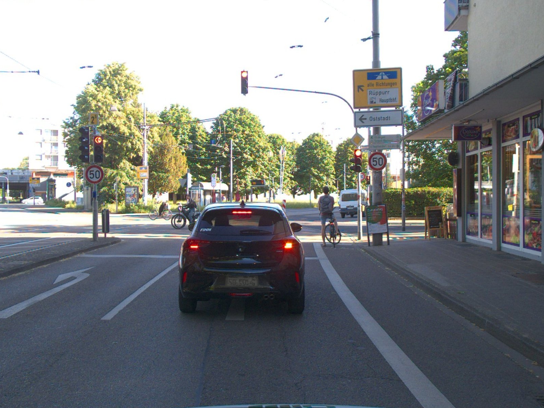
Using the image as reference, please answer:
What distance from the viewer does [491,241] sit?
48.2 feet

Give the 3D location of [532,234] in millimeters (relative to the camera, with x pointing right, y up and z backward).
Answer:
(5684, -637, -12065)

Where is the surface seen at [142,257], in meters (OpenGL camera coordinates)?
(-3.25, -1.29, -13.73)

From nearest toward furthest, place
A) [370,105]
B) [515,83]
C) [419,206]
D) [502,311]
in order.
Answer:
[502,311] → [515,83] → [370,105] → [419,206]

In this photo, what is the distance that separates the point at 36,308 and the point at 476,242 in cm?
1233

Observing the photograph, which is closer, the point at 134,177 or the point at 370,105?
the point at 370,105

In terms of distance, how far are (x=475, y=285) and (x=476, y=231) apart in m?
7.72

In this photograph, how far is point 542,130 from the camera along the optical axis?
10.9 metres

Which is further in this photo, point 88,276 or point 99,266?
point 99,266

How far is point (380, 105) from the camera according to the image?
17.5 metres

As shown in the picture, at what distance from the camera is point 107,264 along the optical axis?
12389 millimetres

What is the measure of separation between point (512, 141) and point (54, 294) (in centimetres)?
1054

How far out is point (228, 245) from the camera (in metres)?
6.94

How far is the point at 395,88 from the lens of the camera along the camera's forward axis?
1747 centimetres

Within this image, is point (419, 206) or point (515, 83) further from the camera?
point (419, 206)

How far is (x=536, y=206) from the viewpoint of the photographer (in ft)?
41.0

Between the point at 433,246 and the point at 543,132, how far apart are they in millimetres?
5117

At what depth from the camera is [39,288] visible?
29.9 feet

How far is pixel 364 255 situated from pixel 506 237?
11.7 ft

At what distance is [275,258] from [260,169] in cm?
7150

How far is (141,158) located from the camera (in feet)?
205

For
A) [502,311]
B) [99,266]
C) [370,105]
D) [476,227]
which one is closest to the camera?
[502,311]

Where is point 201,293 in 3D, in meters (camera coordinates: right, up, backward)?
(-0.91, -1.08, -6.99)
